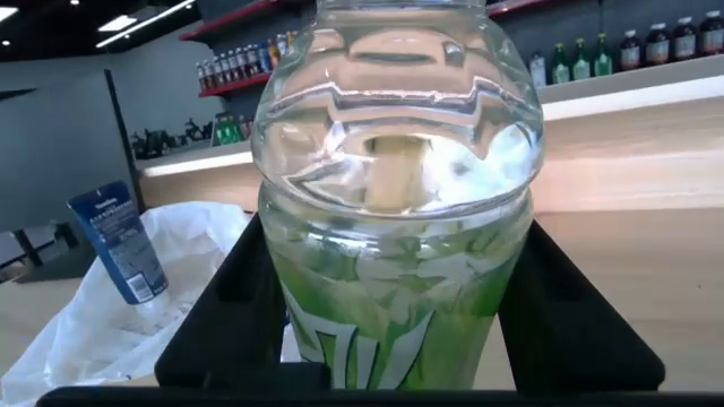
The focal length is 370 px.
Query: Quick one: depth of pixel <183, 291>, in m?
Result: 0.573 m
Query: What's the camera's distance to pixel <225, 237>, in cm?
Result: 58.9 cm
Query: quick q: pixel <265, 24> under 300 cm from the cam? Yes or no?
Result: yes
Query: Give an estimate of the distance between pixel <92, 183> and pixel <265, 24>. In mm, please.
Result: 1760 mm
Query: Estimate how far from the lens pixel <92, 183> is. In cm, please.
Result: 77.6 cm
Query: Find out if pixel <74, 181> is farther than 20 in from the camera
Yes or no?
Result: yes
